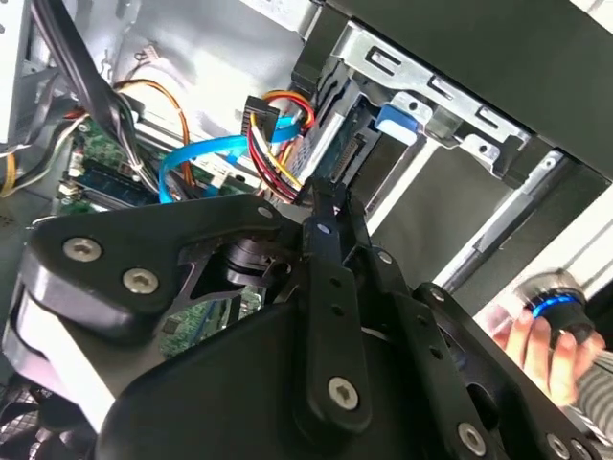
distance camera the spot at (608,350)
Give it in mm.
Roughly 646 mm from the viewpoint.
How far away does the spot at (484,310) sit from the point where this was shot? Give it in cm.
The spot at (484,310) sits about 18.2 cm away.
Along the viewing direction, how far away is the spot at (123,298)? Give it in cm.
Approximately 6.4 cm.
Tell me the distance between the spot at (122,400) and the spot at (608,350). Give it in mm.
Somewhere around 828 mm.
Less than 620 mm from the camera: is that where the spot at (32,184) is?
yes
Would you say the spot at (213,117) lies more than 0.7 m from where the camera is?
no
